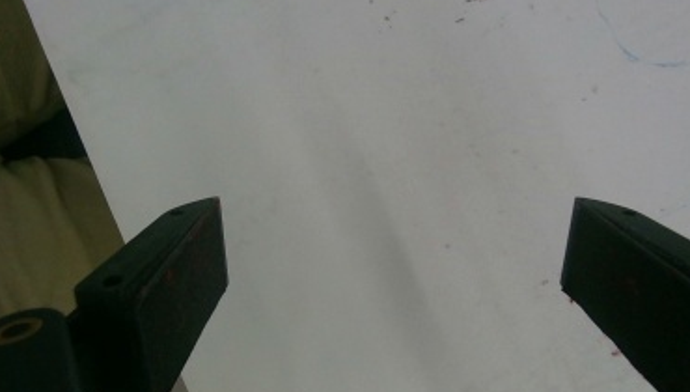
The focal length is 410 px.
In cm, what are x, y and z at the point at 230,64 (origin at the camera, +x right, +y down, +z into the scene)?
(-6.5, -7.5, 23.2)

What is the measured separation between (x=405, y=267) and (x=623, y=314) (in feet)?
0.48

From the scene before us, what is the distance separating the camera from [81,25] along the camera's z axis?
23.7cm

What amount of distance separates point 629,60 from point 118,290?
0.27m

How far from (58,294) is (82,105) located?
0.18m

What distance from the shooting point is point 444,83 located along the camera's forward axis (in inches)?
8.92

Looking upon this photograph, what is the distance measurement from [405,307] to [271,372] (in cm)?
8.2

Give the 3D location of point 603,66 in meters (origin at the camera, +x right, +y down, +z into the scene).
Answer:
(0.146, -0.073, 0.223)

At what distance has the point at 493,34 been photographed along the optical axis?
0.743 ft

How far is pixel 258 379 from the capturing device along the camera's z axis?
22.4cm

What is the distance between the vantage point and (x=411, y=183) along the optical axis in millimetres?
225

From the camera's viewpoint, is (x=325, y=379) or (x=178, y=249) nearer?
(x=178, y=249)

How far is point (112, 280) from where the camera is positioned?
0.07m

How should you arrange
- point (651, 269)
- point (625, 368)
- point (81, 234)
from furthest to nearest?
point (81, 234), point (625, 368), point (651, 269)

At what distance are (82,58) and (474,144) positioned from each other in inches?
9.04

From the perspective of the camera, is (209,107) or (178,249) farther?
(209,107)

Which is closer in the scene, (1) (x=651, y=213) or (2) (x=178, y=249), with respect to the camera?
(2) (x=178, y=249)

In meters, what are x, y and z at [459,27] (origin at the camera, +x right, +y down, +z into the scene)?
(0.065, -0.096, 0.227)

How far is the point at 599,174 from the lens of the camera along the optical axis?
221 millimetres

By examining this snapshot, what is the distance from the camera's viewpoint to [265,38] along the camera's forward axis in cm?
23.2

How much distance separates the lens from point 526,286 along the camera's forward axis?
220 millimetres

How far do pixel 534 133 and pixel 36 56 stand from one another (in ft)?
1.45

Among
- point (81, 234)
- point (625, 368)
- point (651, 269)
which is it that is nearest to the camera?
point (651, 269)
